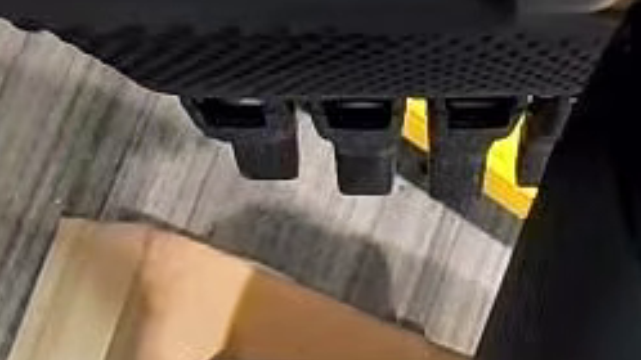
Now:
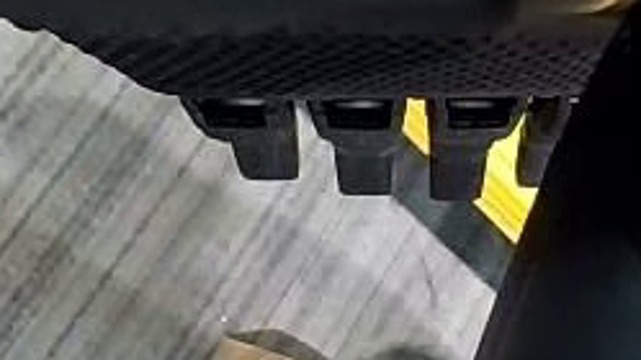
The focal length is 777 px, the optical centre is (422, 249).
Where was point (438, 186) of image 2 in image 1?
on the gripper
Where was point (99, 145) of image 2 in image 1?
out of view
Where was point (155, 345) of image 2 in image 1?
out of view
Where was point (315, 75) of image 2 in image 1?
on the gripper
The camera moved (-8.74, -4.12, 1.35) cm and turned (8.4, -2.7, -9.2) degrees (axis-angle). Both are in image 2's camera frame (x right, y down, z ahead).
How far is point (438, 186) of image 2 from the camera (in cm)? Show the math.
Match in image 1: it moves with the camera, so can't triangulate
Depth ~ 18.6 cm
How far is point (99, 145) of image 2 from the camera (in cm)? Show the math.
Match in image 1: out of view, so can't triangulate
Depth ~ 51.2 cm
